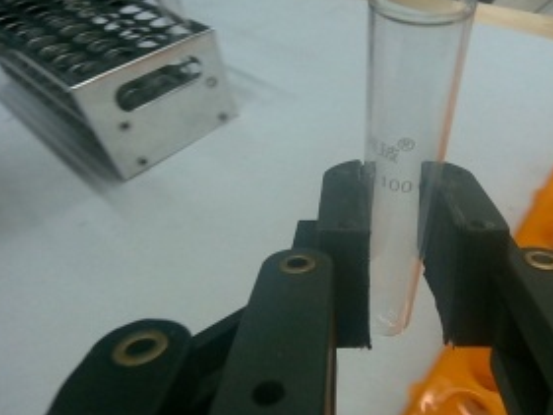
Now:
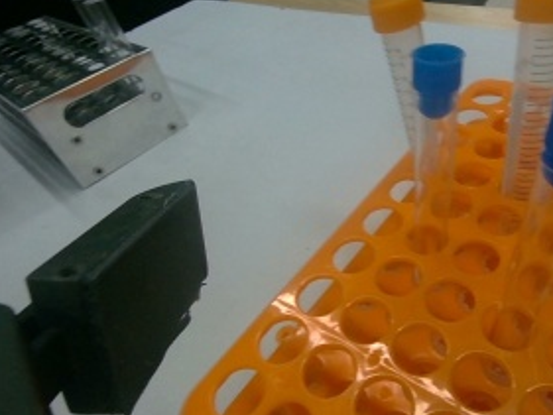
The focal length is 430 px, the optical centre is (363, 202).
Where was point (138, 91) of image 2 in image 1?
[191, 74]
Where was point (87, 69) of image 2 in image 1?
[139, 45]
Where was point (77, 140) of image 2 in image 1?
[125, 126]
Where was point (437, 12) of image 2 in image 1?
[493, 15]
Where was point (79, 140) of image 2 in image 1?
[127, 126]
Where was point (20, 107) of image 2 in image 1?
[67, 84]
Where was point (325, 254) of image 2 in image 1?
hidden
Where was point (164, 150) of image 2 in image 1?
[215, 143]
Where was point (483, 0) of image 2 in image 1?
out of view
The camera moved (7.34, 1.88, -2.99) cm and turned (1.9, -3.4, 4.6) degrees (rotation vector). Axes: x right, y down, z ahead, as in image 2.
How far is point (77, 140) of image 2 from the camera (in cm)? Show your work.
Same point in image 1: (125, 126)
Lens distortion: small
Without the rotation = (125, 126) rotated by (-1.9, 3.4, -4.6) degrees = (154, 160)
Disparity in x = 154 − 77 = 77 px
Pixels from centre = 154 − 363 = -209 px
Depth = (focal length × move right − pixels from centre × move ahead) ÷ disparity = (430 × 7.34 − (-209) × (-2.99)) ÷ 77 = (3156.2 − 624.91) ÷ 77 = 2531.29 ÷ 77 = 32.9 cm
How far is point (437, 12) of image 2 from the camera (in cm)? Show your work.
Same point in image 1: (493, 15)
Lens distortion: small
Without the rotation = (493, 15) rotated by (-1.9, 3.4, -4.6) degrees = (504, 18)
Disparity in x = 504 − 437 = 67 px
Pixels from centre = 504 − 363 = 141 px
Depth = (focal length × move right − pixels from centre × move ahead) ÷ disparity = (430 × 7.34 − 141 × (-2.99)) ÷ 67 = (3156.2 − (-421.59)) ÷ 67 = 3577.79 ÷ 67 = 53.4 cm
